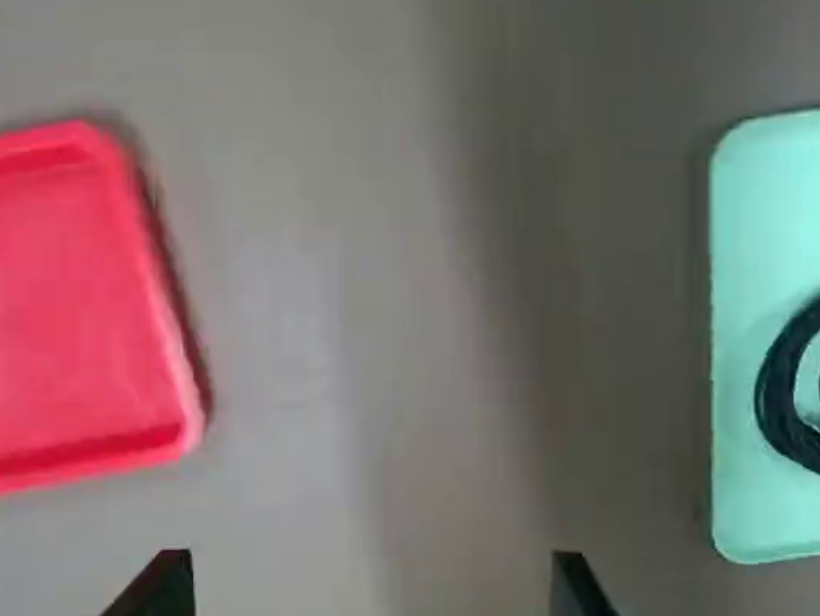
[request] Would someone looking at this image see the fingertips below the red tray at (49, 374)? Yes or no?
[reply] Yes.
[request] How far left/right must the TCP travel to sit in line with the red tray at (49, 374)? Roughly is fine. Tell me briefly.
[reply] 28 centimetres to the left, more or less.
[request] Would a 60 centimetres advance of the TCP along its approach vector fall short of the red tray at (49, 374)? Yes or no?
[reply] no
